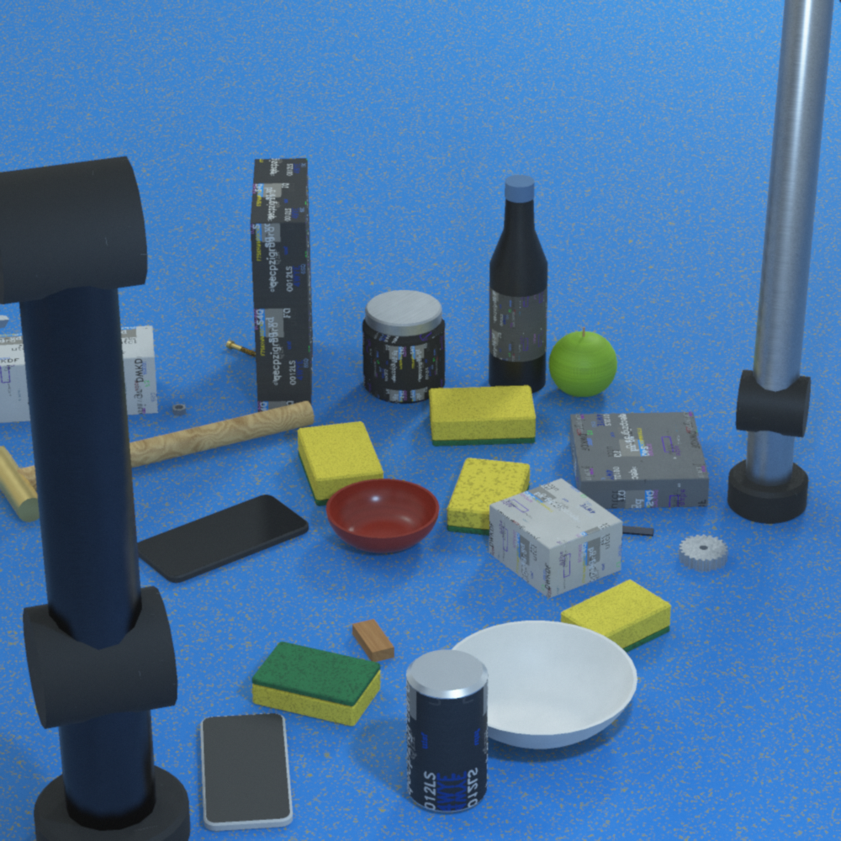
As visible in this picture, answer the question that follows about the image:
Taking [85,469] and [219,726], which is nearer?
[85,469]

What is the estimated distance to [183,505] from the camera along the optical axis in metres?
2.656

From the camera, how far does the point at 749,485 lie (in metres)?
2.614

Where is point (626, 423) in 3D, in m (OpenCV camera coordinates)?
(0.206, 0.003, 2.724)

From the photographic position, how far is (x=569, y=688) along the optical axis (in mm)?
2378

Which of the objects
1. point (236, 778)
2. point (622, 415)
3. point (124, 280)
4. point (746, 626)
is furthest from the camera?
point (622, 415)

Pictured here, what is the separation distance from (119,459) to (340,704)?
0.409 meters

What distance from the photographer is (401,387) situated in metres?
2.811

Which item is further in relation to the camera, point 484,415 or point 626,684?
point 484,415

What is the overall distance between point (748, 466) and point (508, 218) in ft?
1.193

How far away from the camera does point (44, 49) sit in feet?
12.053

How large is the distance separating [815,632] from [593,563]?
8.43 inches

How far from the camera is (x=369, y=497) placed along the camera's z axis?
2.631m

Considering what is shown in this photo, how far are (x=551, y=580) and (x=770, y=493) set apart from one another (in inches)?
9.80

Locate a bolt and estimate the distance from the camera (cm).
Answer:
(240,348), 292.1 cm

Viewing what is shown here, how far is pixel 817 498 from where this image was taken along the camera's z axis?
2.660 m

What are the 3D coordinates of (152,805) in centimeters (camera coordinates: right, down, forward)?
(-21.4, 30.7, 218.3)

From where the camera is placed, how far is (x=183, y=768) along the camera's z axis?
7.519 ft

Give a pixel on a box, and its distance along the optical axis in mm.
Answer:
[639,460], 2661 mm
